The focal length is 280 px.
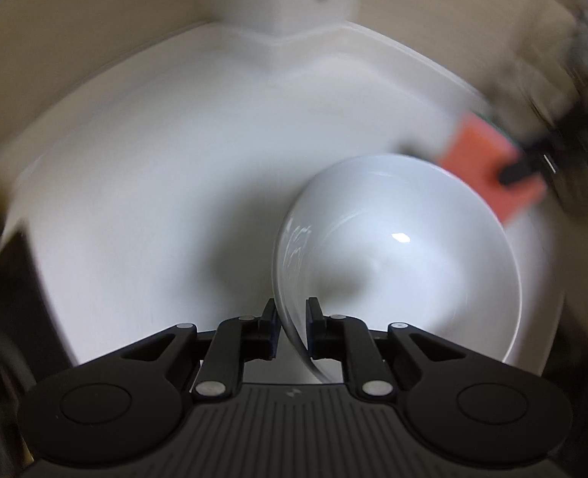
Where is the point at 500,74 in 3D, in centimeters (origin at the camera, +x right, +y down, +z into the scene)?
(25.1, -20.3, 23.2)

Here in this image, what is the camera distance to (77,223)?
9.11 inches

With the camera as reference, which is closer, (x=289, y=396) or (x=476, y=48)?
(x=289, y=396)

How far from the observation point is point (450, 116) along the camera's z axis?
326 millimetres

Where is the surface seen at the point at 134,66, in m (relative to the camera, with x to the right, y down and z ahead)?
(-0.225, -0.243, 0.298)

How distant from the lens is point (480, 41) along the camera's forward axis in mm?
223

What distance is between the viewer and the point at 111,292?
0.203 m

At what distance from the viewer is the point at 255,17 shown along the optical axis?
280mm

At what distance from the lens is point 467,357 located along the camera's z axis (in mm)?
64

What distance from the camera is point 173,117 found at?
304 millimetres

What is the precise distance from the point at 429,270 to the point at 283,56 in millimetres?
321

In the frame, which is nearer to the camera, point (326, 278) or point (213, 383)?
point (213, 383)

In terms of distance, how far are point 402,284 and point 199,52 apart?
0.433 meters

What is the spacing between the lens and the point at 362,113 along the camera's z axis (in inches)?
12.71

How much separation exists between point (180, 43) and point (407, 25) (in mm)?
324

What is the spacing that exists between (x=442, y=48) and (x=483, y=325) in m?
0.337
